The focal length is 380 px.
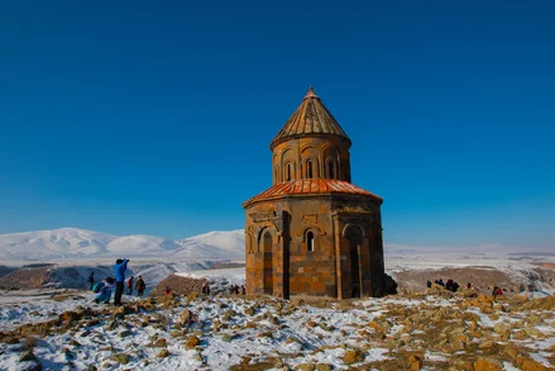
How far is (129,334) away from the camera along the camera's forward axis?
8.51 metres

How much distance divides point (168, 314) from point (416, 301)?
338 inches

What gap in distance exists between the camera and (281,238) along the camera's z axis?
1522 cm

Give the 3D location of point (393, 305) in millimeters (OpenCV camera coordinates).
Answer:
(3893, 4027, 12523)

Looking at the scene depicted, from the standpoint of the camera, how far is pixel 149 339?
27.0ft

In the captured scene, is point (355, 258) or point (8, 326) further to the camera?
point (355, 258)

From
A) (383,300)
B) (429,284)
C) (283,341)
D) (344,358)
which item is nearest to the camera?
(344,358)

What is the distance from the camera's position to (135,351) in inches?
296

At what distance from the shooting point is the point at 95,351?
24.7 ft

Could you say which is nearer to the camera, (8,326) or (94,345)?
(94,345)

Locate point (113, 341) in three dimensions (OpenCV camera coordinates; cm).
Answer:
(-356, 338, 810)

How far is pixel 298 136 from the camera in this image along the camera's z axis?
1816 centimetres

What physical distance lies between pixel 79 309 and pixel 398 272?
4536cm

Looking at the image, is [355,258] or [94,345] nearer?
[94,345]

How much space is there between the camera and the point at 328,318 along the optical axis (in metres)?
10.8

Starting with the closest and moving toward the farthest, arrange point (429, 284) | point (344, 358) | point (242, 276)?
1. point (344, 358)
2. point (429, 284)
3. point (242, 276)

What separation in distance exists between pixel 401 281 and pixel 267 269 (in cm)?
3415

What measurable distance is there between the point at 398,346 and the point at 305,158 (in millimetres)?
11334

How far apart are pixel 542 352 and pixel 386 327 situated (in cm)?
370

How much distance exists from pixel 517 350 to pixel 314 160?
12.5 meters

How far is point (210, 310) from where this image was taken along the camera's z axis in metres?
10.9

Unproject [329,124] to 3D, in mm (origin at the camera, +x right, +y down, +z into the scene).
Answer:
(2576, -2994, 18657)

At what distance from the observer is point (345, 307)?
41.8 feet
